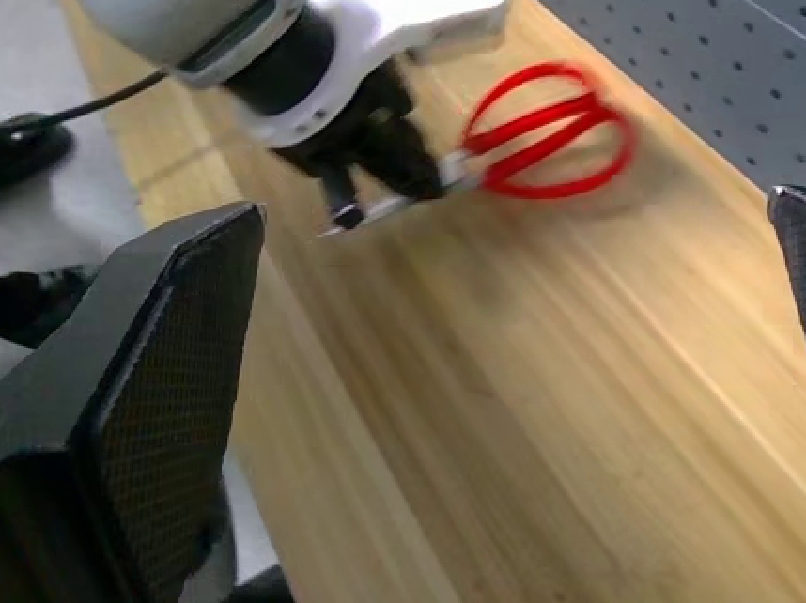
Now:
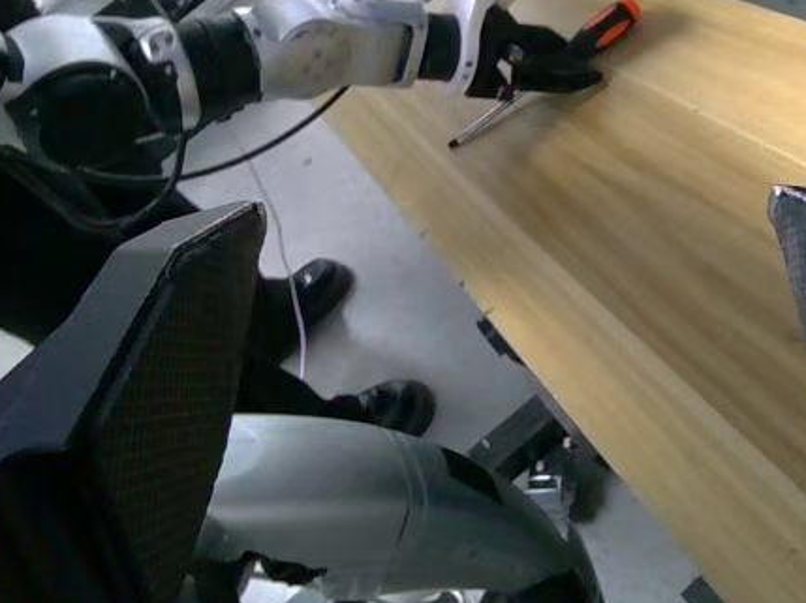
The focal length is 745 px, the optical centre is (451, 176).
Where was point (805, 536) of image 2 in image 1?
[395, 548]
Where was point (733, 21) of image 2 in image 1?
hidden
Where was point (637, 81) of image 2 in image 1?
hidden
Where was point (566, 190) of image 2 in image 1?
hidden
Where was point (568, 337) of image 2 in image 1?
hidden
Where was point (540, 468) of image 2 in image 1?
hidden
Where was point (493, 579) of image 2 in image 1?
hidden
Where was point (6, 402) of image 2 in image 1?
on the gripper
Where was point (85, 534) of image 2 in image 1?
on the gripper
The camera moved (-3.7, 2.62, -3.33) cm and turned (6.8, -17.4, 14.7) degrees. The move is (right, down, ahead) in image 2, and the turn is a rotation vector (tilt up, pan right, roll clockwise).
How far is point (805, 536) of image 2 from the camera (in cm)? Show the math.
Match in image 1: (395, 548)
Lens distortion: small
Corrected for the turn = (395, 548) rotated by (-6.8, 17.4, -14.7) degrees = (749, 658)
Shift in y = 658 - 536 = 122 px
Pixels from centre = 658 - 176 = 482 px
Depth = (focal length * move down - pixels from centre * move ahead) / shift = (745 * 2.62 - 482 * (-3.33)) / 122 = (1951.9 - (-1605.06)) / 122 = 3556.96 / 122 = 29.2 cm
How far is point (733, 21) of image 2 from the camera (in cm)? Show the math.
Match in image 1: hidden, so can't triangulate
Estimated depth ≈ 53.2 cm
